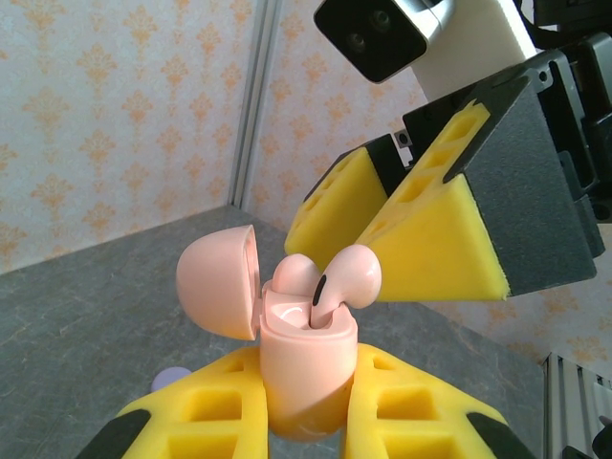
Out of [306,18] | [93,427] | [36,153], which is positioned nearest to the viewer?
[93,427]

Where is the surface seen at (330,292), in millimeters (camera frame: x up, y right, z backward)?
(-14, 7, -84)

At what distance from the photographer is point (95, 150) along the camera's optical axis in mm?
596

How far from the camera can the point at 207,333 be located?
51.4 cm

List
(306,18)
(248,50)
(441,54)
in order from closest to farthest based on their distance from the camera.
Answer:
(441,54)
(306,18)
(248,50)

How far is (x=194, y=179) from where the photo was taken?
808 mm

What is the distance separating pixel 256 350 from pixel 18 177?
23.05 inches

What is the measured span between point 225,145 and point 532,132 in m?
0.799

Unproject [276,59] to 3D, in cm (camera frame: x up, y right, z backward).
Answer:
(35.9, -5.2, -78.8)

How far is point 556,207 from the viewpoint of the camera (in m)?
0.098

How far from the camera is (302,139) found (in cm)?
80.8

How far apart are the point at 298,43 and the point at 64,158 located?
481 mm

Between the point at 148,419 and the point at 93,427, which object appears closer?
the point at 148,419

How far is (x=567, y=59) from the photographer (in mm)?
115

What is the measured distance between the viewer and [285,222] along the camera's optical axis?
2.936ft

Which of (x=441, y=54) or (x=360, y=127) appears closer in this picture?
(x=441, y=54)

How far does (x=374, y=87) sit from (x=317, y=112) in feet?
0.422

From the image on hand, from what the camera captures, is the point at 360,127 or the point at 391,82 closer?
the point at 391,82

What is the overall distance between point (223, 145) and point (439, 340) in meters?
0.591

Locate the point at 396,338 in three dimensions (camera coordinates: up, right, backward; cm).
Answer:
(-17.1, 15.1, -59.7)

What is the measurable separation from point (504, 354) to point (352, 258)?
661mm

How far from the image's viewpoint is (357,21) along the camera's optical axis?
144 millimetres

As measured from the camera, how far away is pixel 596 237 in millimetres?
112
